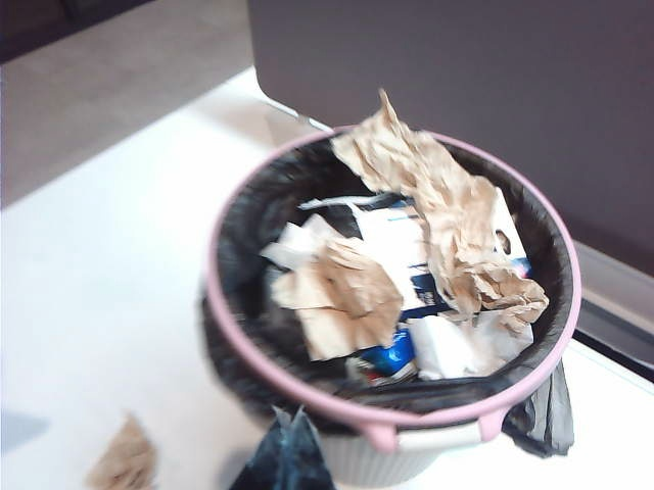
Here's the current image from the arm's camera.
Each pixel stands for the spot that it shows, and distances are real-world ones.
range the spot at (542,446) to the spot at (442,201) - 17 cm.
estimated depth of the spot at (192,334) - 56 cm.
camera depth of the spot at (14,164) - 186 cm.
